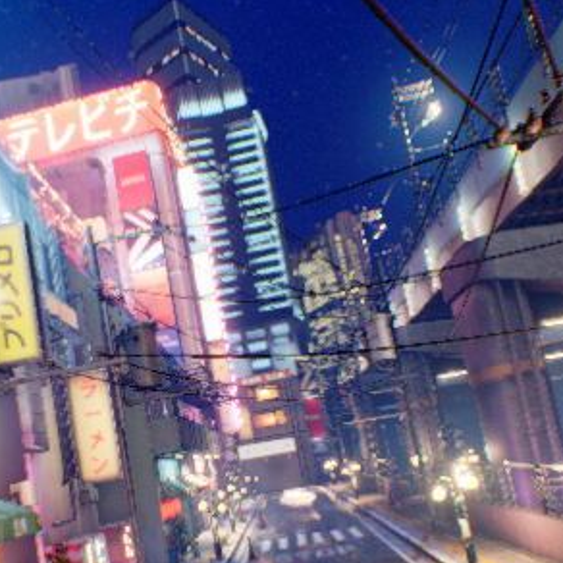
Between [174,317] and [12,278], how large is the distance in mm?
33268

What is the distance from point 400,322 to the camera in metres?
36.9

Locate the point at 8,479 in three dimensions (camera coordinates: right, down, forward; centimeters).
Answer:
(-456, 327, 933)

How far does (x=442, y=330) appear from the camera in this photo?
35246 millimetres

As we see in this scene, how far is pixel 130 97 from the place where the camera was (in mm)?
48972

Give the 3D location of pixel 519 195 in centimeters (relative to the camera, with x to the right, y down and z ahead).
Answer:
(647, -215, 1963)

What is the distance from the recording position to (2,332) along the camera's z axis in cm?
1022

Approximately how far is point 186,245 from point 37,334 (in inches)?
1456

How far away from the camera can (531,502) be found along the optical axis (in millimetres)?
20143

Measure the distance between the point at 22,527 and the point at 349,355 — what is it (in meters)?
16.9

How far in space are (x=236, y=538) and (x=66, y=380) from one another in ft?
43.4

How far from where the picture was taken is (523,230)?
2192cm

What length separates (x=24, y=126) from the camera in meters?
48.5

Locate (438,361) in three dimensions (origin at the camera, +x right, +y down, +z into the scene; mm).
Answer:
(8466, 4766, 36212)

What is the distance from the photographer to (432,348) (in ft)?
115

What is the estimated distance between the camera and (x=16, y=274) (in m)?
10.5

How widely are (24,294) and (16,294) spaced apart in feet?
0.48

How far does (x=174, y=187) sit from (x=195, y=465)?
24.4 metres
